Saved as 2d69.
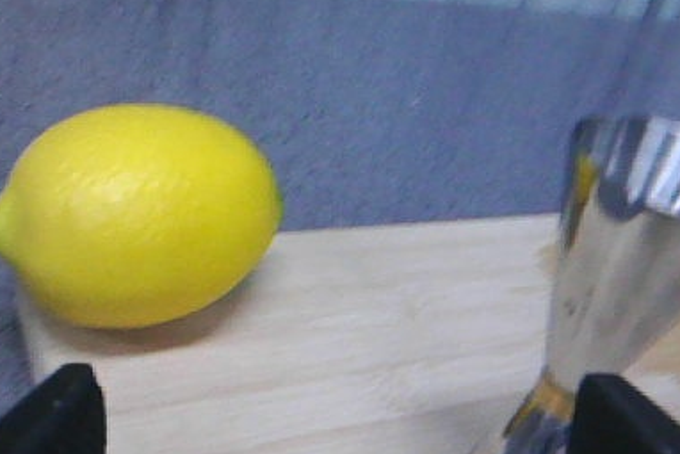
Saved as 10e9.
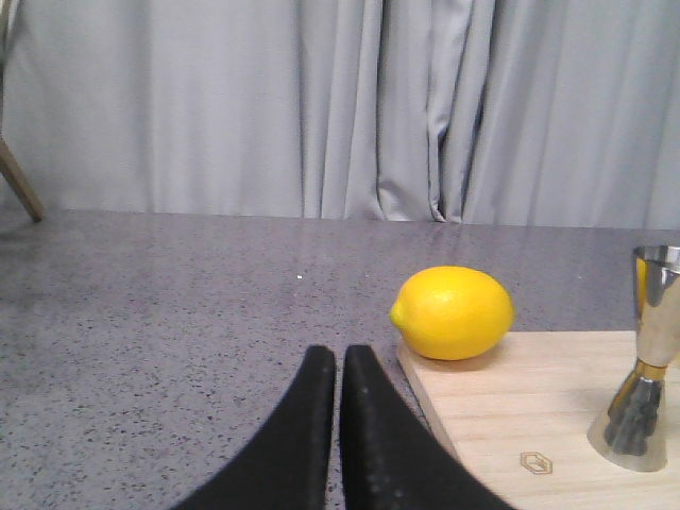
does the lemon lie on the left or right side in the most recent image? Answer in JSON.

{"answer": "right"}

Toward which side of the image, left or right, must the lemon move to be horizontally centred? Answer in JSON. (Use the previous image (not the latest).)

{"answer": "right"}

